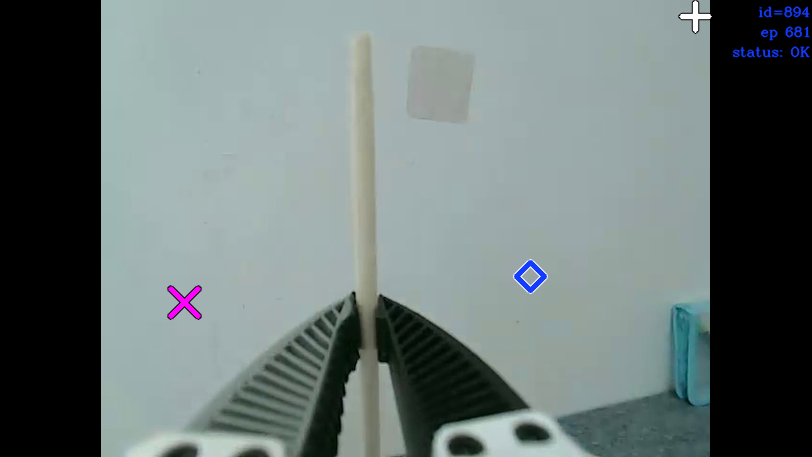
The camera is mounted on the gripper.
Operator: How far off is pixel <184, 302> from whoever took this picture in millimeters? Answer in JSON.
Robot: {"value_mm": 365}
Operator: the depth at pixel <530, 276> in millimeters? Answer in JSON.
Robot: {"value_mm": 437}
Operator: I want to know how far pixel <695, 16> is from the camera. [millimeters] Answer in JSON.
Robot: {"value_mm": 377}
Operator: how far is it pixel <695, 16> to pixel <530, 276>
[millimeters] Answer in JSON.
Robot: {"value_mm": 276}
